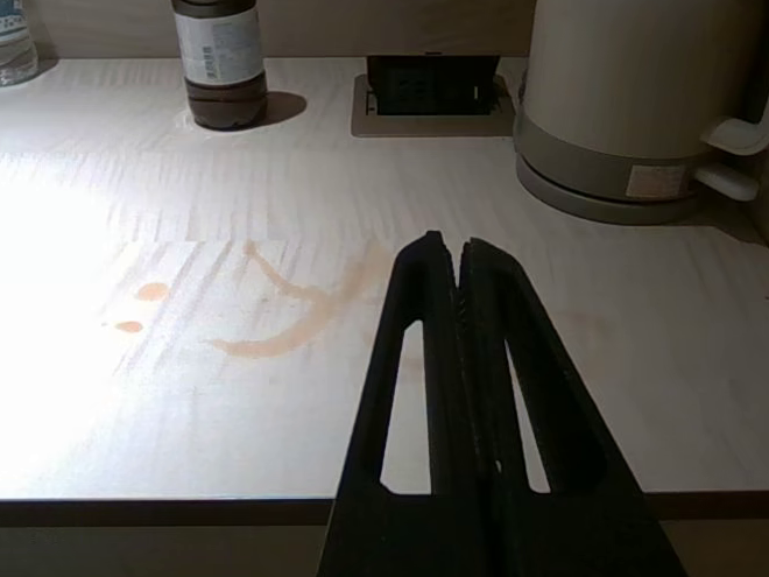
### Suppose the photo fades out column by column, beginning on the right. Is the kettle gone before the middle of the picture?
yes

### Would shoving the white tag at x=220, y=51 rightward bring it closer to the middle of the picture?
yes

### If the kettle started tipping sideways toward the white tag at x=220, y=51, which side of the kettle, right or left as the camera sees it, would need a brace?
left

